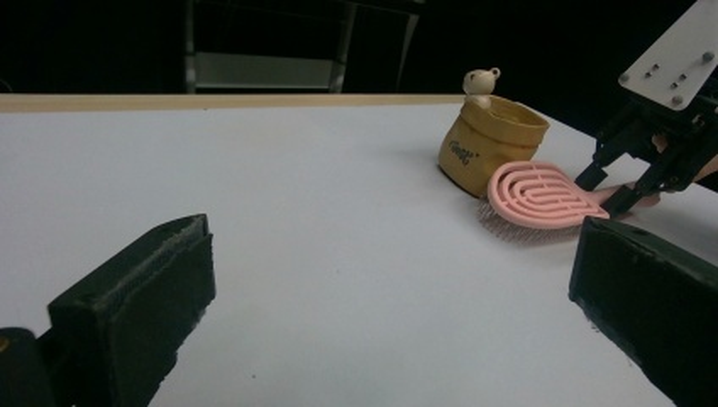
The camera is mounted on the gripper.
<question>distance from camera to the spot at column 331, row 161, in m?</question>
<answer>It's roughly 0.342 meters from the lens.</answer>
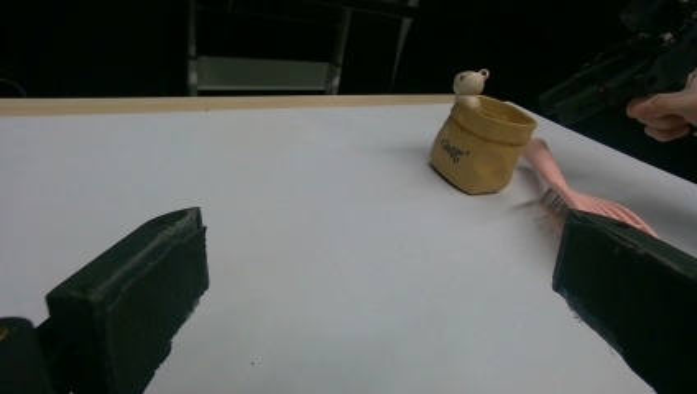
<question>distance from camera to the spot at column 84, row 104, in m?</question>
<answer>It's roughly 0.345 meters from the lens.</answer>
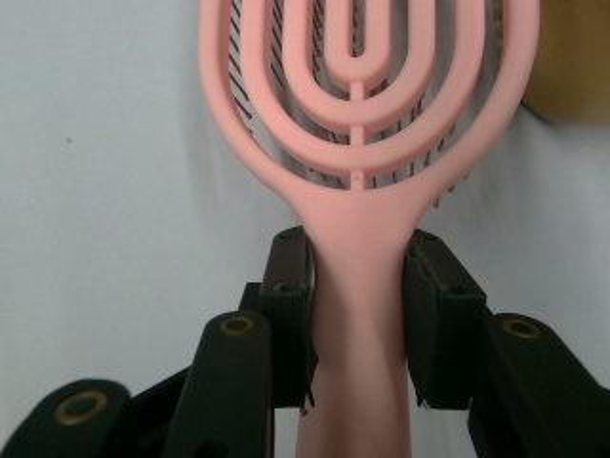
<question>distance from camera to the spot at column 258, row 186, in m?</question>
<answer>It's roughly 0.128 meters from the lens.</answer>
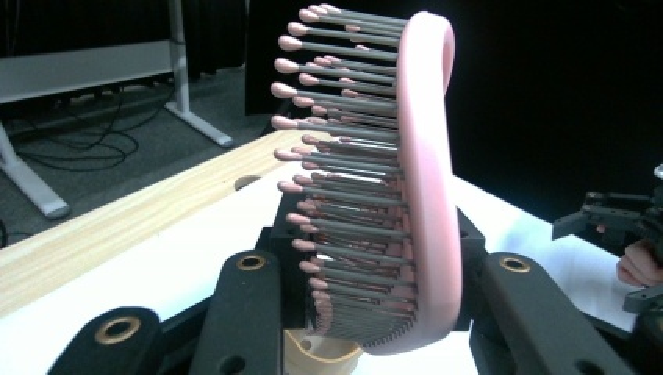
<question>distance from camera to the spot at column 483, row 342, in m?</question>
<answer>It's roughly 0.073 meters from the lens.</answer>
